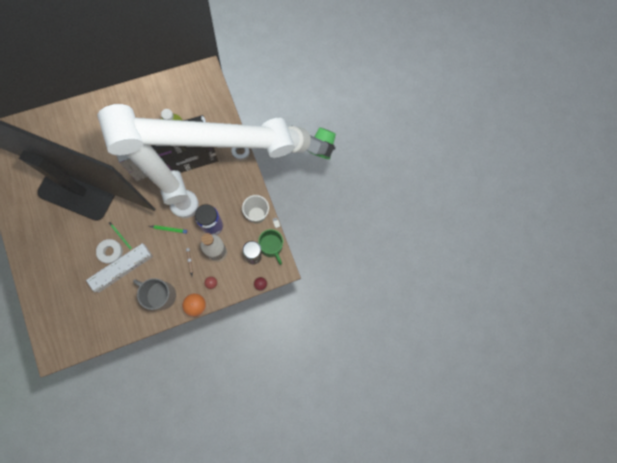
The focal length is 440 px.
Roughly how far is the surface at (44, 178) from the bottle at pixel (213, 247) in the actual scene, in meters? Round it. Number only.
0.6
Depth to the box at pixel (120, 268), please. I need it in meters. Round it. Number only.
1.3
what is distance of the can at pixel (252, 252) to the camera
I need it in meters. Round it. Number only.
1.3
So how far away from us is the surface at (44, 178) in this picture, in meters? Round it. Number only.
1.4
